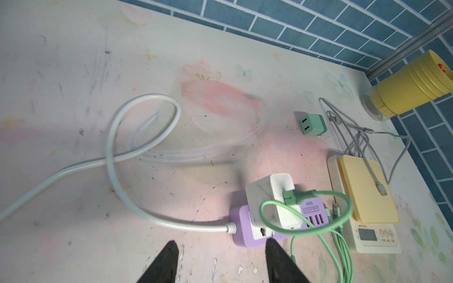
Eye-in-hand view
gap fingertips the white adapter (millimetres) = 95
